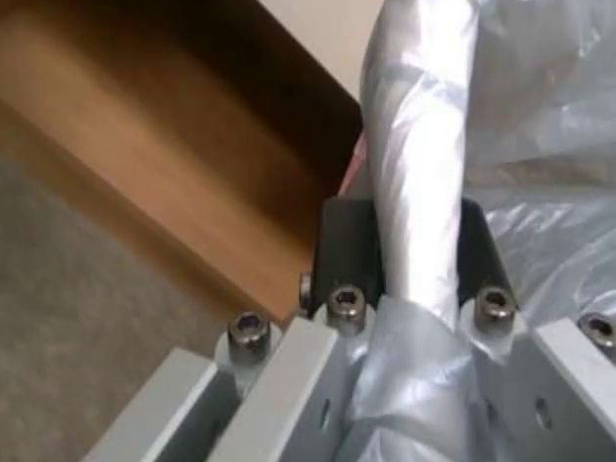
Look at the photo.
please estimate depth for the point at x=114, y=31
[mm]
554 millimeters
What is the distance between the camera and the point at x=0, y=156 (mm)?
487 millimeters
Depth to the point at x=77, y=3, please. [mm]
538 millimeters
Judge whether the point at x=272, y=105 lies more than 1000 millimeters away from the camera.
Nope
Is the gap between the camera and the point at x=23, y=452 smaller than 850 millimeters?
Yep
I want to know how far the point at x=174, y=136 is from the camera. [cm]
54.2 centimeters
